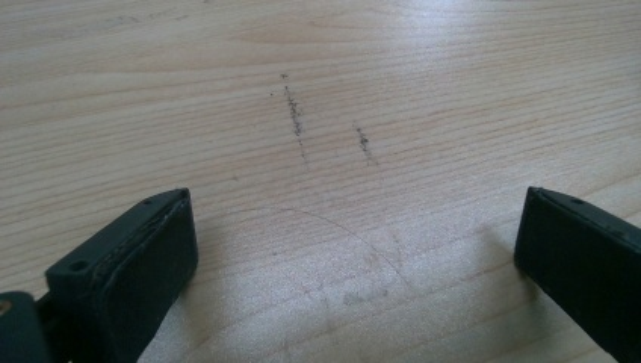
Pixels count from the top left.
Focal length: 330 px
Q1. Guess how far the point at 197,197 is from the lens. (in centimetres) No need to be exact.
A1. Depth: 11 centimetres.

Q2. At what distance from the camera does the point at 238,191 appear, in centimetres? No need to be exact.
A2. I'd say 11 centimetres.

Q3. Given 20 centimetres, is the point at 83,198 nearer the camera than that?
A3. Yes.

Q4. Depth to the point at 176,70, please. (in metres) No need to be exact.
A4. Approximately 0.13 metres.

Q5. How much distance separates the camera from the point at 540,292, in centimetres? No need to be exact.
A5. The depth is 9 centimetres.

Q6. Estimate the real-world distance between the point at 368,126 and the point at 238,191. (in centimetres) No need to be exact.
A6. Looks like 5 centimetres.

